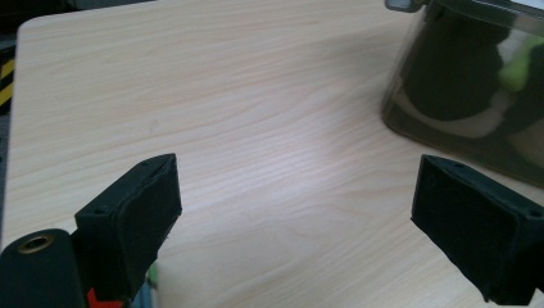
nearest pick (the spot at (212, 270), the spot at (372, 41)):
the spot at (212, 270)
nearest pick (the bin @ (463, 96), the spot at (259, 14)):
the bin @ (463, 96)
nearest pick (the spot at (168, 159), the spot at (515, 28)):
the spot at (168, 159)
nearest pick (the spot at (238, 122), the spot at (185, 190)):
the spot at (185, 190)
